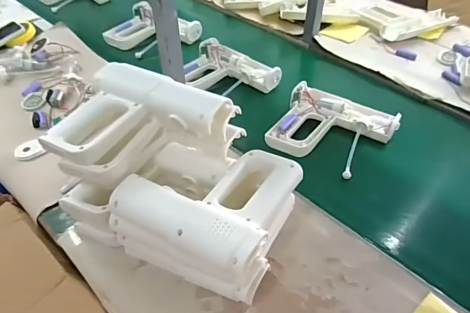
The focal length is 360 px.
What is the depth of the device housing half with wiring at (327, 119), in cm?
70.2
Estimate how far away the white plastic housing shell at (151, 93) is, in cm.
48.9
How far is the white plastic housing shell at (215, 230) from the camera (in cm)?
48.5
